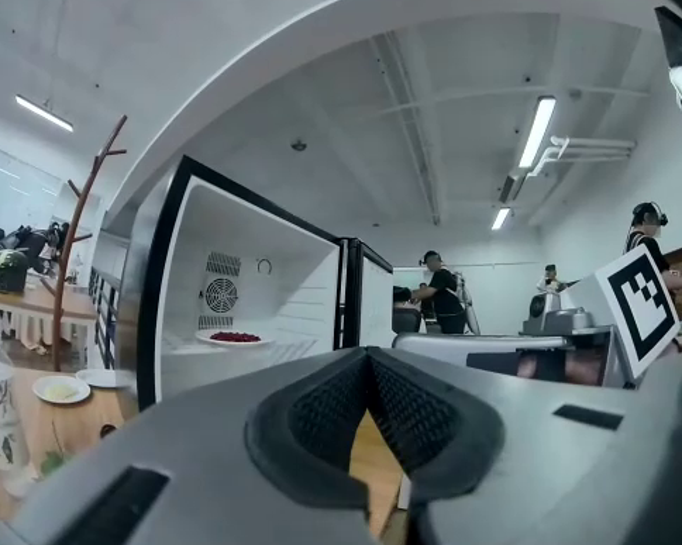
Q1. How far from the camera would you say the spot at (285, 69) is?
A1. 0.781 m

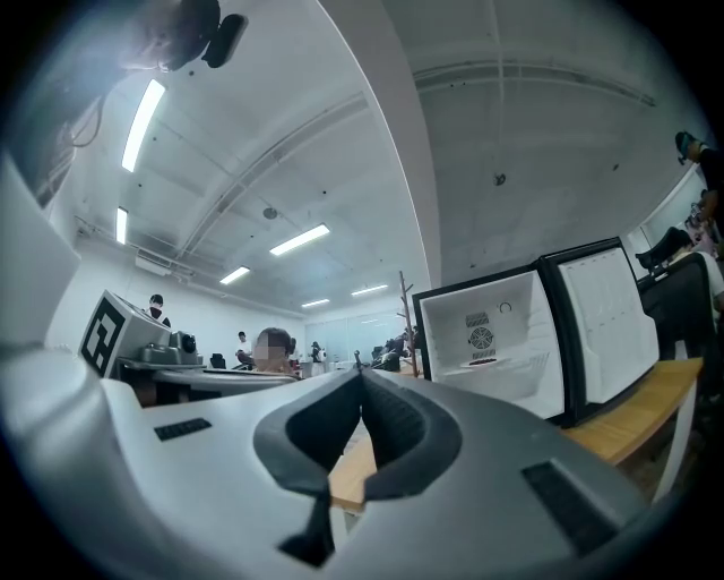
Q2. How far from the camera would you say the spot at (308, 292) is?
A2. 5.601 m

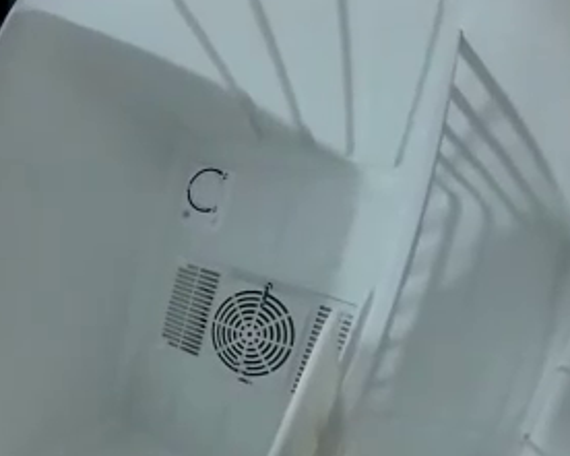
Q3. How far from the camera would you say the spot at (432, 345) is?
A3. 0.238 m

